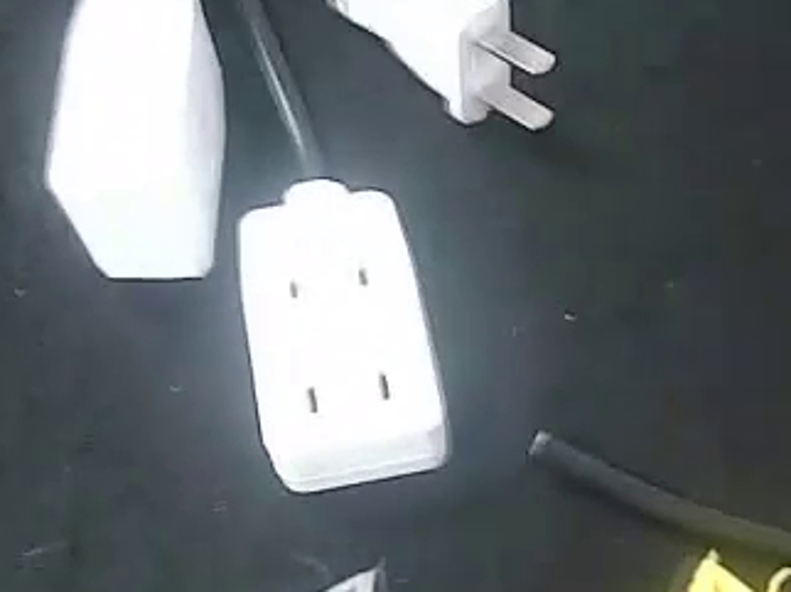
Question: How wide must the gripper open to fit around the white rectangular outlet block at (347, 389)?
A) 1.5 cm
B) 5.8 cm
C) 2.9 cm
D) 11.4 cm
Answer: C

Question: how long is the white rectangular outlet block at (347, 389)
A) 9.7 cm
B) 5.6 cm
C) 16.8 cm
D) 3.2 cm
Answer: B

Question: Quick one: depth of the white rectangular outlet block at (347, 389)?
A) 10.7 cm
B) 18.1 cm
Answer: B

